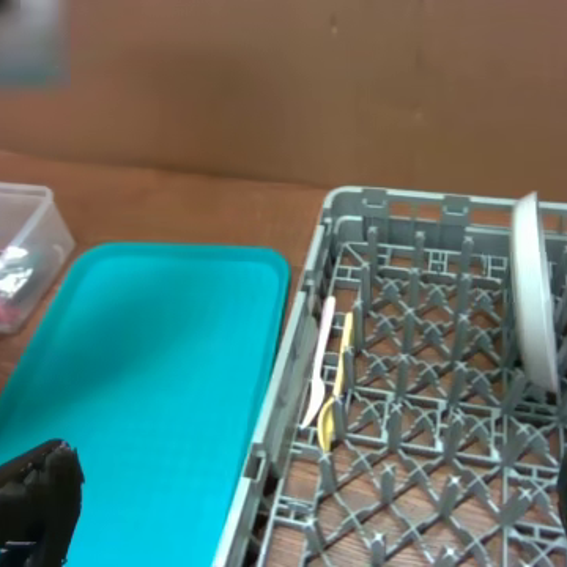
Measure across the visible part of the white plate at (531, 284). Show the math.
True size ≈ 15.6 cm
Edge pixels: (522, 199), (542, 386)
Size in the image = √((542 - 522)² + (386 - 199)²) = 188 px
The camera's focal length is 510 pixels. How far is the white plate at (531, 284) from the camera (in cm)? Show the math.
Distance from the camera = focal length · true size / size in the image = 510 · 15.6 / 188 = 42.3 cm
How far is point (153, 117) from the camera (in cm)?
76.2
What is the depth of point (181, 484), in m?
0.51
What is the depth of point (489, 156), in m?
0.66
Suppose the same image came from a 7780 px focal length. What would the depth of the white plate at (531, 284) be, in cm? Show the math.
Distance from the camera = focal length · true size / size in the image = 7780 · 15.6 / 188 = 645.6 cm
